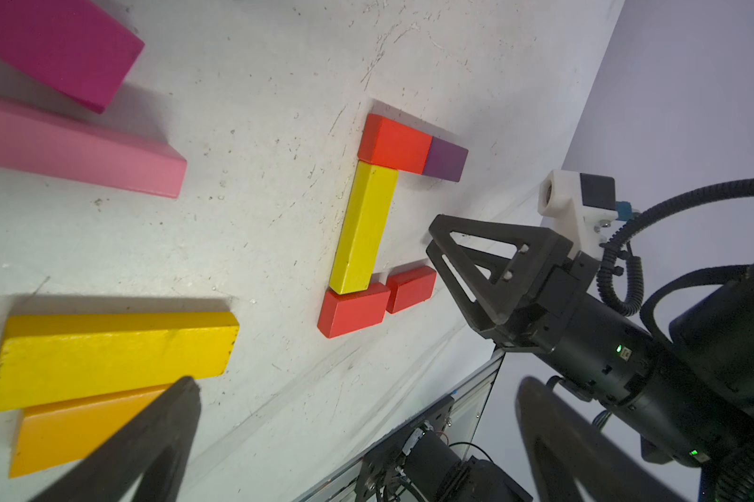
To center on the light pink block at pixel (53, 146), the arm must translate left.
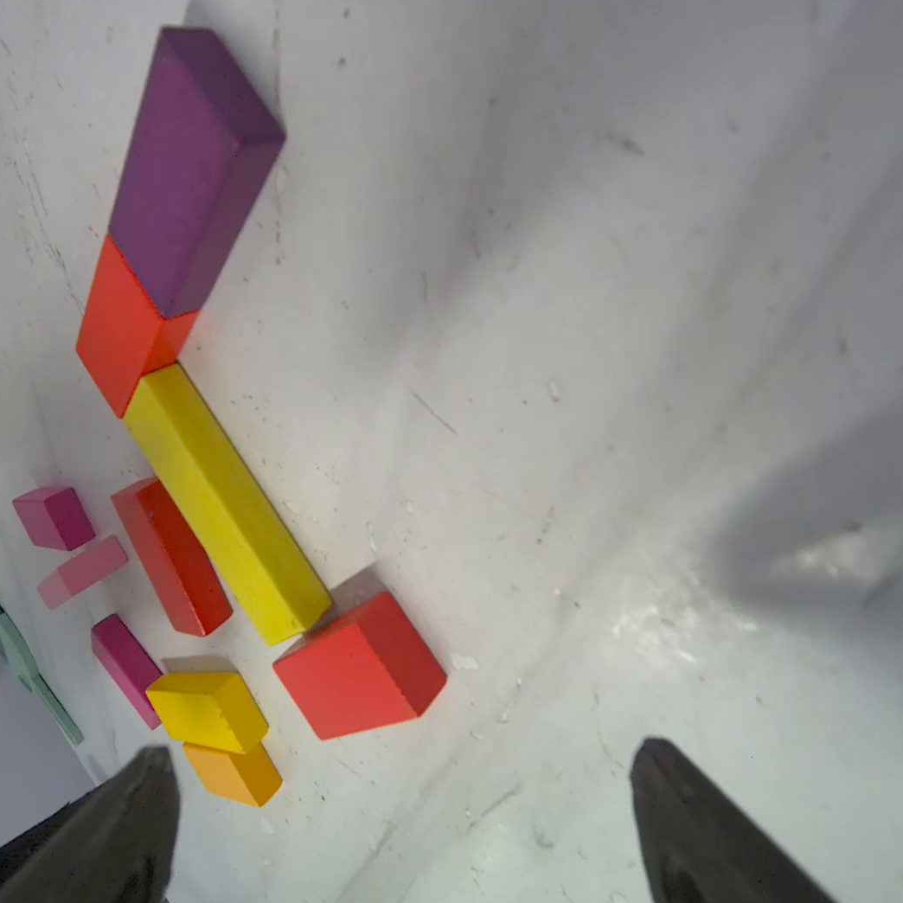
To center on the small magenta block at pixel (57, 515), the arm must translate left.
